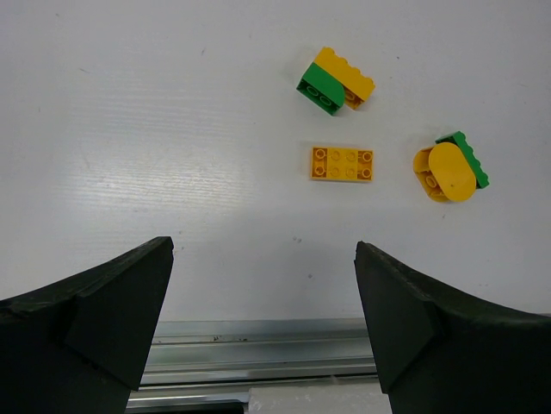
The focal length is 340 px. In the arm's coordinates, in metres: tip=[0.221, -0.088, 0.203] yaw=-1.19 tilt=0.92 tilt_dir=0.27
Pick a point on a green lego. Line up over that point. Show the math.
Green lego: pixel (318, 85)
Spot straight below the gripper: (243, 232)
Error right in the picture ≈ 0.068 m
Error up in the picture ≈ 0.140 m
Picture right, in the arm's axes = (cos(yaw), sin(yaw)) = (cos(-1.19), sin(-1.19)) = (0.372, -0.928)
Picture up, in the arm's axes = (-sin(yaw), cos(yaw)) = (0.928, 0.372)
Move = error right × picture right + error up × picture up = 0.068 × (0.372, -0.928) + 0.140 × (0.928, 0.372) = (0.155, -0.011) m
Goal = tip + move = (0.221, -0.088) + (0.155, -0.011) = (0.376, -0.099) m
Distance to move = √(0.155² + (-0.011)²) = 0.155 m
Lined up before the move (within 0.02 m)? 0.155 ≥ 0.02, so no
